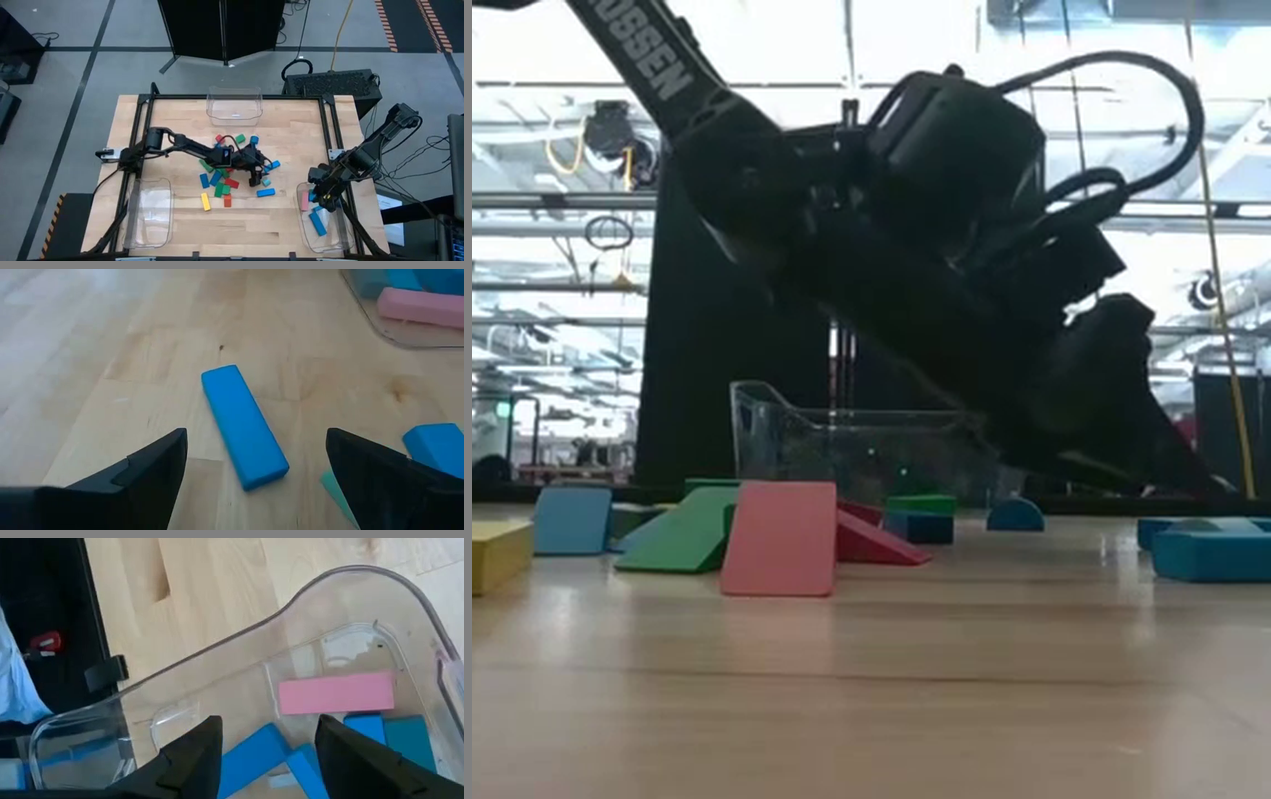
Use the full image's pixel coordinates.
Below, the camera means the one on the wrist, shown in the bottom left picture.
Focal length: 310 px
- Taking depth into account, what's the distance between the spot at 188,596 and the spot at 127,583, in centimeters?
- roughly 7.5 centimeters
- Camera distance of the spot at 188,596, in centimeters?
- 27.7 centimeters.
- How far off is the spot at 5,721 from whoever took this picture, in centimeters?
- It's about 73.8 centimeters away.
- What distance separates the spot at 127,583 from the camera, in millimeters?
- I'd say 310 millimeters.
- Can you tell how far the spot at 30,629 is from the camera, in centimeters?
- 60.6 centimeters.
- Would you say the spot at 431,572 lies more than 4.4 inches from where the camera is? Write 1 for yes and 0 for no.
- 1
